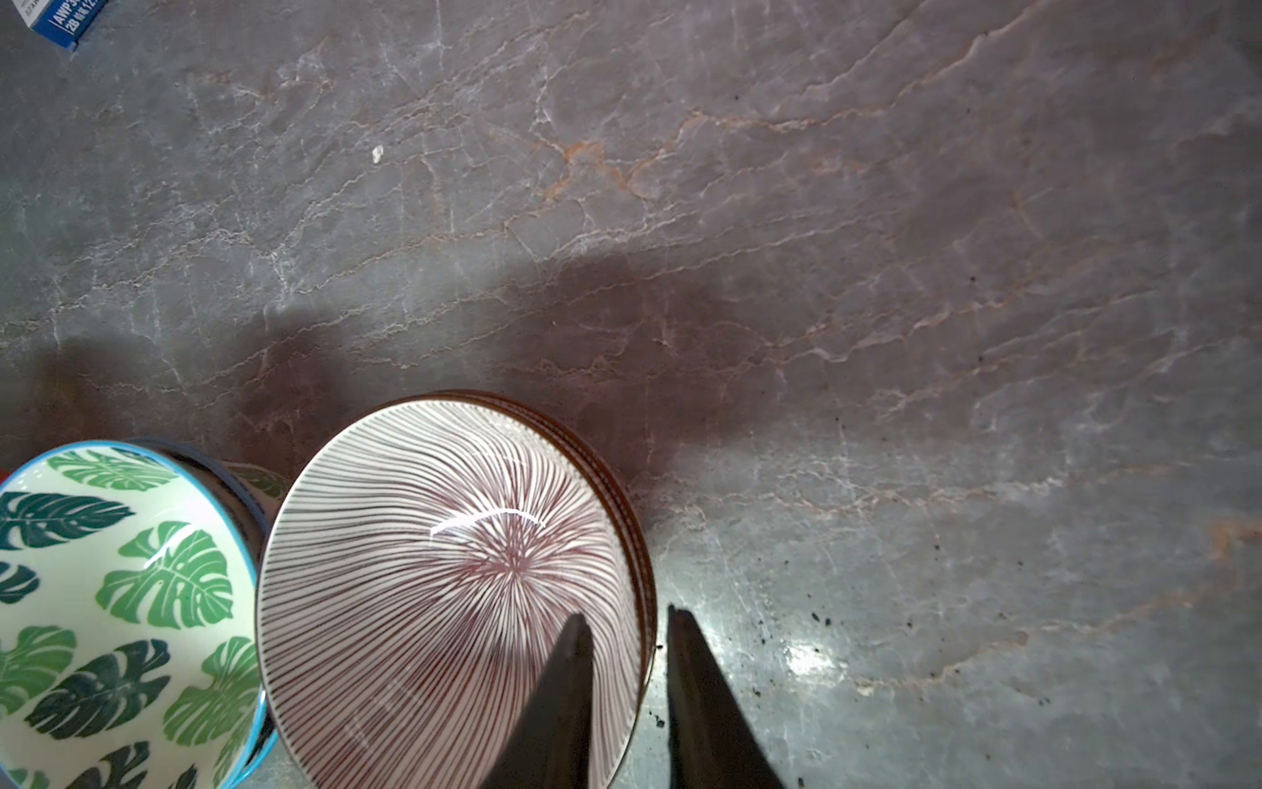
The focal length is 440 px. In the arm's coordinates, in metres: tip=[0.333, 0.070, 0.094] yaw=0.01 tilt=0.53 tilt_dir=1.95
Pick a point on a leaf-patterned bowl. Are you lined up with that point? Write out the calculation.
Leaf-patterned bowl: at (129, 659)
Going straight down, the gripper lands at: (646, 586)
Offset right in the picture: about -0.210 m
Offset up in the picture: about -0.051 m
Picture right, in the arm's axes = (cos(yaw), sin(yaw)) = (cos(0.01), sin(0.01)) = (1.000, 0.010)
Picture up, in the arm's axes = (-sin(yaw), cos(yaw)) = (-0.010, 1.000)
Move = offset right * picture right + offset up * picture up = -0.210 * (1.000, 0.010) + (-0.051) * (-0.010, 1.000) = (-0.209, -0.053) m
Target = tip + move = (0.333, 0.070) + (-0.209, -0.053) = (0.124, 0.017) m
Distance to move = sqrt((-0.209)^2 + (-0.053)^2) = 0.216 m
Lined up (within 0.02 m)? 0.216 >= 0.02, so no
